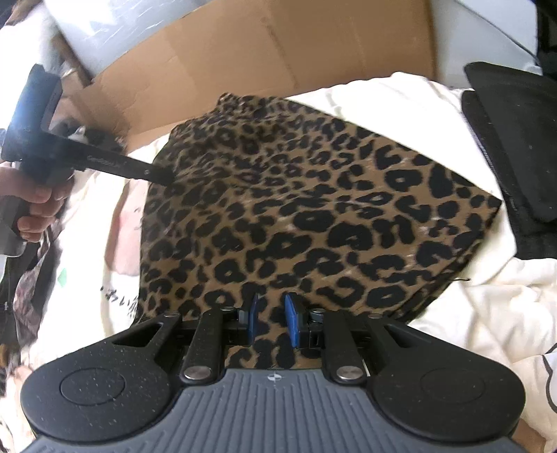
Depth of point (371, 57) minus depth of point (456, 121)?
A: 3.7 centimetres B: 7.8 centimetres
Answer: B
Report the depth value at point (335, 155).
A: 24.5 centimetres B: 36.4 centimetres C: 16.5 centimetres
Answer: A
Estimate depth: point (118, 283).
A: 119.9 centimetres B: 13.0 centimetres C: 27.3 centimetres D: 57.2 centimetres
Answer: C
